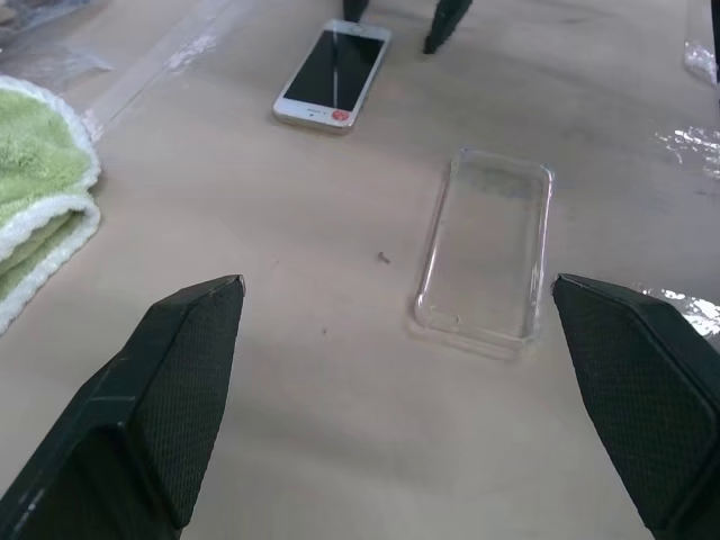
[INFO] estimated 3D distance, the spot at pixel 469,171 to the spot at pixel 101,205 (mm): 208
[INFO] further back: the spot at pixel 632,389 or the spot at pixel 338,334: spot at pixel 338,334
[INFO] the spot at pixel 469,171 observed depth (mm): 258
[INFO] d(the spot at pixel 446,350, the spot at pixel 423,176) (mm): 108
